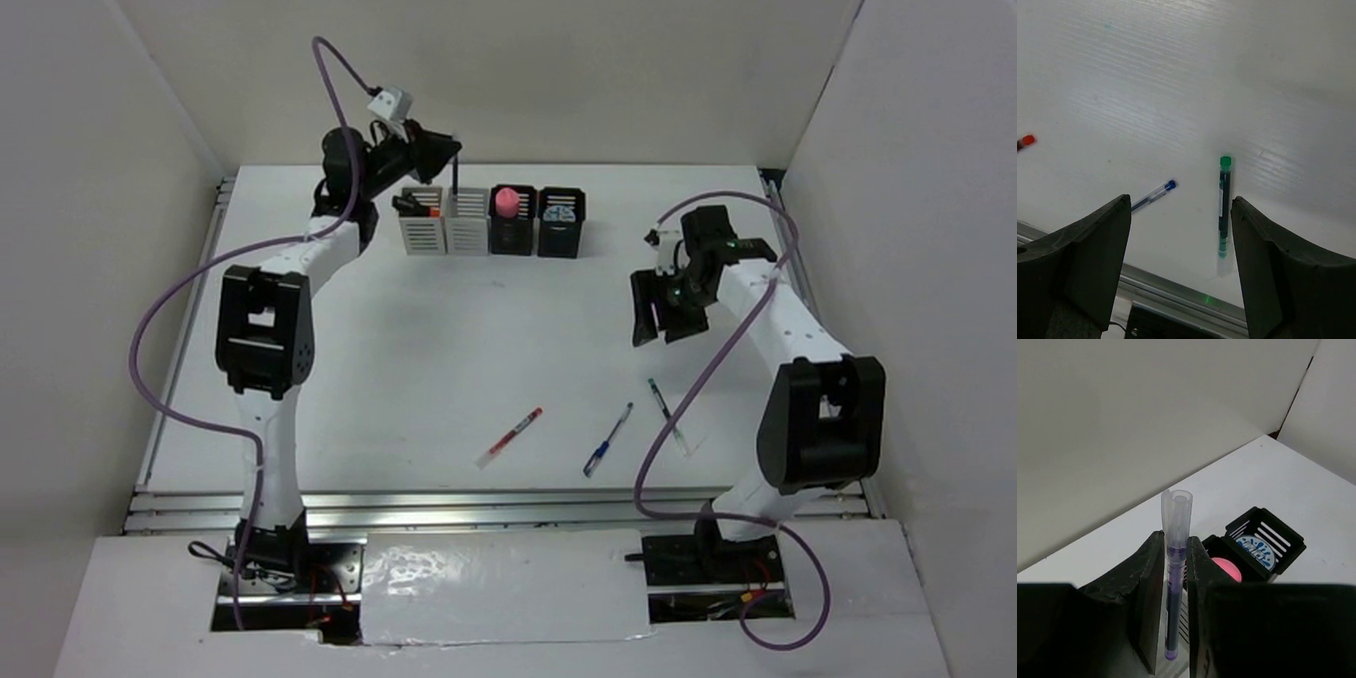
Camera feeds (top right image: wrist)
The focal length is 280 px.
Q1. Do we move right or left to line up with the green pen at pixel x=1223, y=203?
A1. Right, as far as I can tell.

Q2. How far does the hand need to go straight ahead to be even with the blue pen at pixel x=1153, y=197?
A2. Approximately 7.4 centimeters.

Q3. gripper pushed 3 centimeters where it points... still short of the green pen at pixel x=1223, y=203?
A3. yes

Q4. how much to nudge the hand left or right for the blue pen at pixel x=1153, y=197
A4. Approximately 3.2 centimeters to the left.

